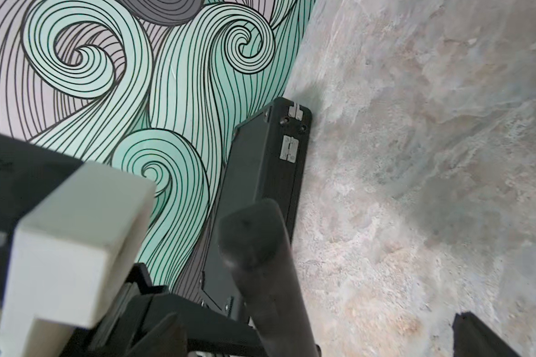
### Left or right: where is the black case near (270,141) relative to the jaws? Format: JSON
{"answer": "left"}

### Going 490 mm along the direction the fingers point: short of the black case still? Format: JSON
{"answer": false}

